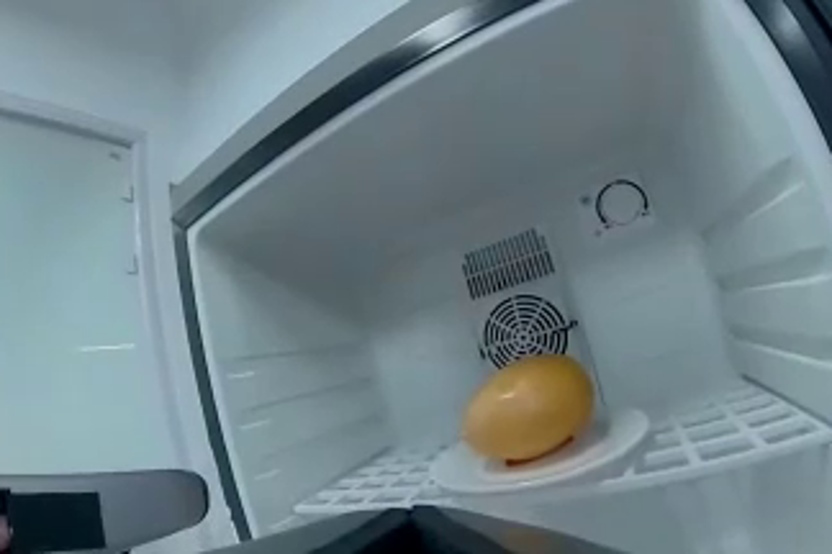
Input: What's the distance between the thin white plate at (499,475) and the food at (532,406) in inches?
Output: 2.0 inches
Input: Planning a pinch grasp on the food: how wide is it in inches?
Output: 2.4 inches
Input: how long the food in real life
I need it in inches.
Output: 3.5 inches
